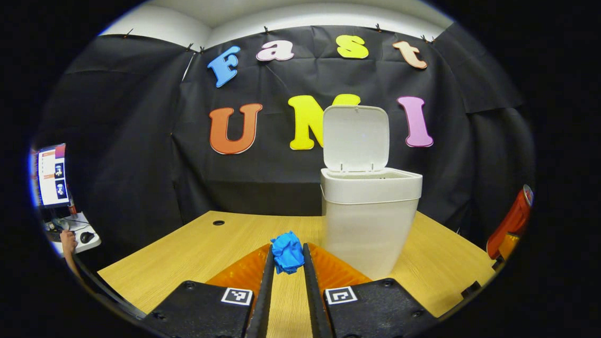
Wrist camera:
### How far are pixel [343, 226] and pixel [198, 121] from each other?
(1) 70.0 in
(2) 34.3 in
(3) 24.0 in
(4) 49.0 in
2

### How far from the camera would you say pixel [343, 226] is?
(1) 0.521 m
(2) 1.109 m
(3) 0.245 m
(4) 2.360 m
3

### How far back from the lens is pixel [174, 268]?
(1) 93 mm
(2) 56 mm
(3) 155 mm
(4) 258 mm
4

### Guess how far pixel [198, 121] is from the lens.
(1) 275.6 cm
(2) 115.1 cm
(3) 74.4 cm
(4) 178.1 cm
3

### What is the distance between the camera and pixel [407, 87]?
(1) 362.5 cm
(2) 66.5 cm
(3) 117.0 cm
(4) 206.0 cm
2

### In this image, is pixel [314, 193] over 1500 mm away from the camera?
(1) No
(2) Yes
1

